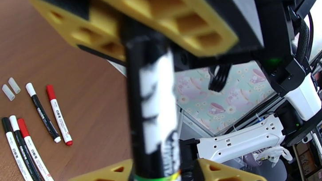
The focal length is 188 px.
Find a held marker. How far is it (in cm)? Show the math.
Position in the image: (155, 109)
Edge pixels: (128, 113), (176, 109)
Apparent size = sqrt((176 - 128)**2 + (113 - 109)**2) = 48 px
True size ~ 1.3 cm
Distance from the camera = focal length * true size / apparent size = 188 * 1.3 / 48 = 5.1 cm
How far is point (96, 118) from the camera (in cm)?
42.1
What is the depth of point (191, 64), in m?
0.092
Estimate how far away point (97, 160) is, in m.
0.349
